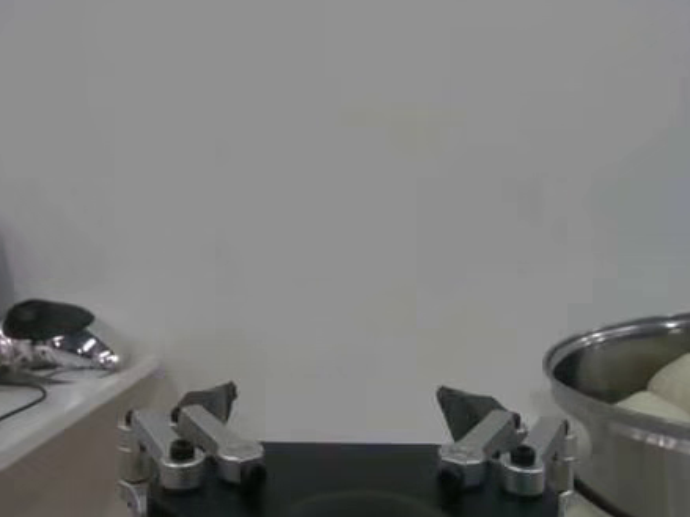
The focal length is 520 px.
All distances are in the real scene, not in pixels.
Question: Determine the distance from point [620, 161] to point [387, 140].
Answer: Approx. 12.0 in

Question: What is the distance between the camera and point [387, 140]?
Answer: Approx. 28.7 in

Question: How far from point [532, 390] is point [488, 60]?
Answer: Approx. 17.7 in

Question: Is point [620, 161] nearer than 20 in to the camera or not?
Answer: No

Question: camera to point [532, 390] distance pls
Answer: Approx. 28.3 in

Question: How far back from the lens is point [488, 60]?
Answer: Approx. 28.1 in

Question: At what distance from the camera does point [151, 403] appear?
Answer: Approx. 30.5 in

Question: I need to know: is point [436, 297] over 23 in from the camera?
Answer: Yes

